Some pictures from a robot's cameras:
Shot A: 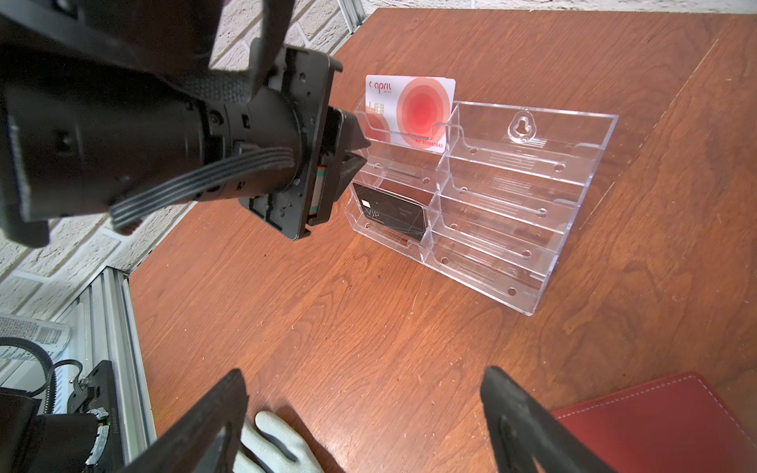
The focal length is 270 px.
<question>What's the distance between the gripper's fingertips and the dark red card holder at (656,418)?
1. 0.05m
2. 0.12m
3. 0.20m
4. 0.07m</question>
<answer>3</answer>
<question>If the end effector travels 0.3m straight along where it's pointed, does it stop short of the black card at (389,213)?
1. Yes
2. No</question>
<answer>2</answer>
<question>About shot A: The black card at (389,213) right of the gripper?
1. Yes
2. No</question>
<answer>1</answer>
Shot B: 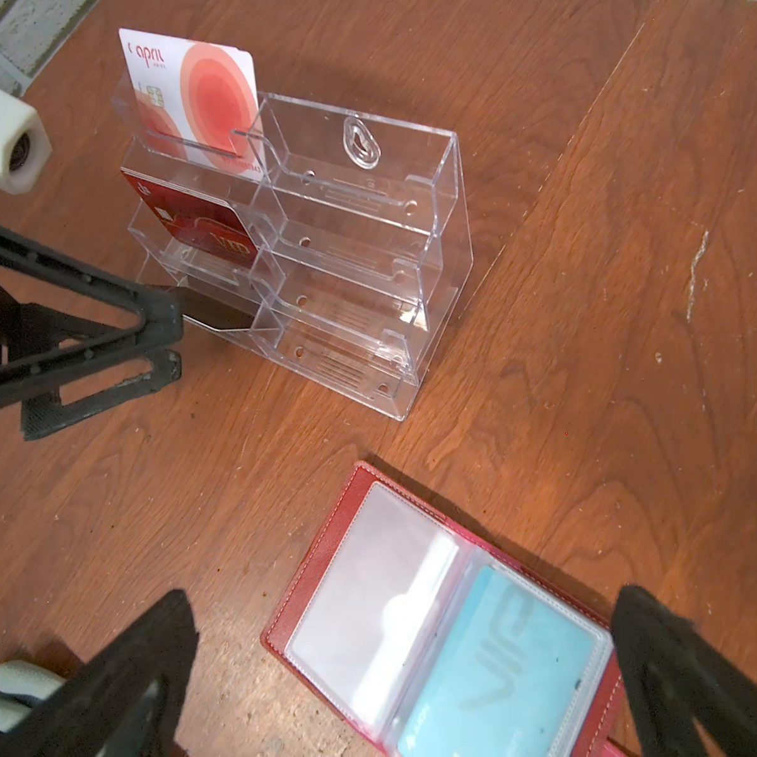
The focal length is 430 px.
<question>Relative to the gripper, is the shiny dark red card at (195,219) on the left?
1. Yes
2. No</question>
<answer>1</answer>
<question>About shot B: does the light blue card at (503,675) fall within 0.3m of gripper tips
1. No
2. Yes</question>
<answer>2</answer>
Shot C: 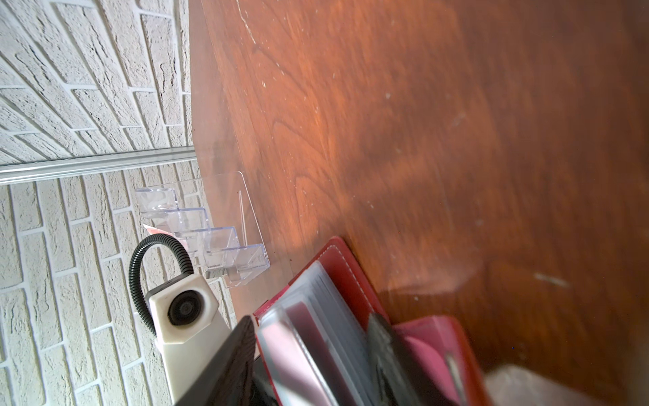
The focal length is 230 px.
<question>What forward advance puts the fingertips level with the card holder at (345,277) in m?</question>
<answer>0.02m</answer>
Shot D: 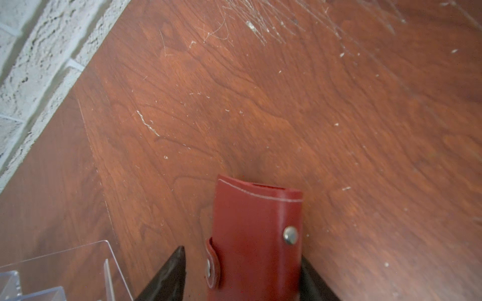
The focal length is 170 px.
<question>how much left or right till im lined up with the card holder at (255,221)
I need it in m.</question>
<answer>0.01m right</answer>
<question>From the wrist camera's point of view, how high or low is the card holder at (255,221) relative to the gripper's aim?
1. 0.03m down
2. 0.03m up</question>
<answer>2</answer>
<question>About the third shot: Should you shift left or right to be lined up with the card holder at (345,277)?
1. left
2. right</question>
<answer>2</answer>
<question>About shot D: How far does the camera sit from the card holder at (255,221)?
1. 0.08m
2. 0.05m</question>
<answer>1</answer>
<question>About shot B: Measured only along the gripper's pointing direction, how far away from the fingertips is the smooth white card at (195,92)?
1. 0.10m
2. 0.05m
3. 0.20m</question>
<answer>3</answer>
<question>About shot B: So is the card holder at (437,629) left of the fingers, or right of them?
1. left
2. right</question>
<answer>2</answer>
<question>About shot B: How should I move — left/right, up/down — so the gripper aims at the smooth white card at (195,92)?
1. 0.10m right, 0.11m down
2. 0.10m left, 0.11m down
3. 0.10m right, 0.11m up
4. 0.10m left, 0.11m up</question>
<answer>4</answer>
